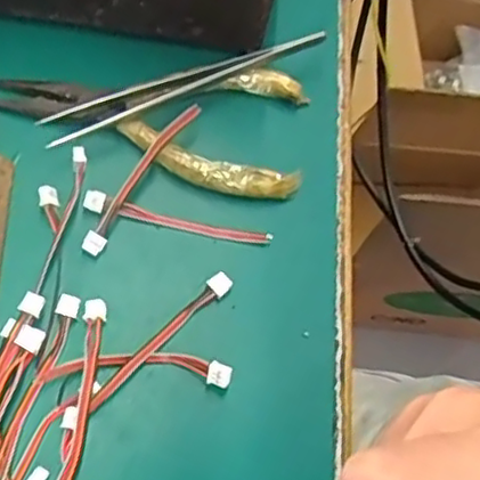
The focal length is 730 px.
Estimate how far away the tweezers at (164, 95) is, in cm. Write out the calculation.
Edge pixels: (47, 144), (325, 37)
True span parallel to the image plane ~ 12.5 cm
Apparent span = sqrt((325 - 47)**2 + (144 - 37)**2) = 298 px
Depth = focal length * true span / apparent span = 730 * 12.5 / 298 = 30.6 cm
